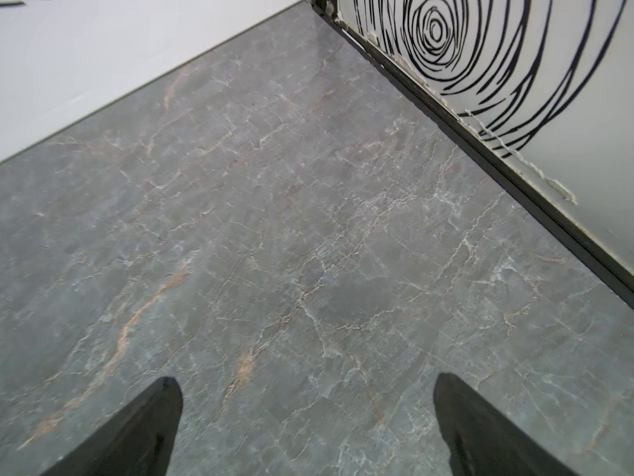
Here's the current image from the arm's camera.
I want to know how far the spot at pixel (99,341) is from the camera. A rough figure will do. about 22 centimeters
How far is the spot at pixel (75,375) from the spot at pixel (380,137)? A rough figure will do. about 34 centimeters
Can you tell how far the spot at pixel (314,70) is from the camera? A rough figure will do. about 32 centimeters
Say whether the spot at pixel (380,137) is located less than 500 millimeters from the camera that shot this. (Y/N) Y
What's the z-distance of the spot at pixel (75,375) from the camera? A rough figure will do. about 21 centimeters
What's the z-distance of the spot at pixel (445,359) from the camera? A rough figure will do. about 19 centimeters
